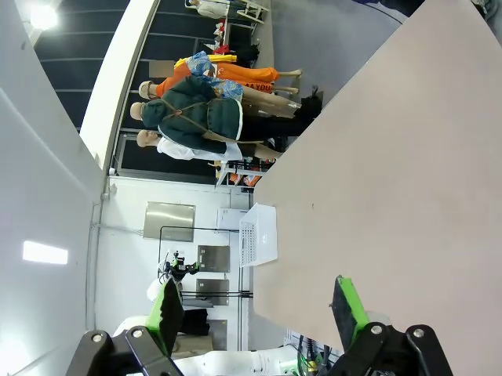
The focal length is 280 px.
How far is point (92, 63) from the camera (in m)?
3.856
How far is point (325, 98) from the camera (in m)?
2.379
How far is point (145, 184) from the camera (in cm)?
431.0
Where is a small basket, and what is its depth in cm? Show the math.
Location: (256, 225)
Edge pixels: (256, 204), (259, 264)
Span in pixels = √((259 - 256)² + (264 - 204)²) = 60 px
Actual span ≈ 24.5 cm
Depth = focal length · actual span / span in pixels = 280 · 24.5 / 60 = 114.3 cm
